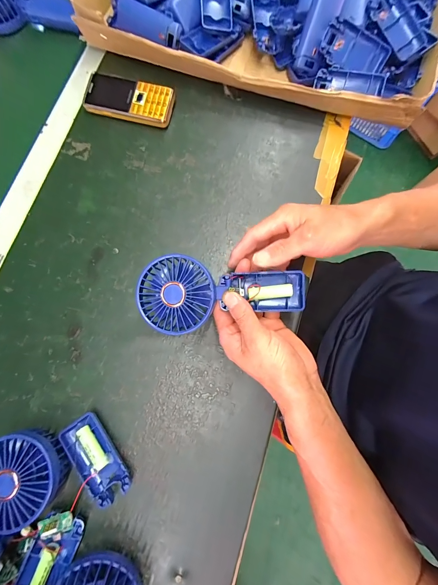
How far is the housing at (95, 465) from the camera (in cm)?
29.6
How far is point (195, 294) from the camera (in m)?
0.28
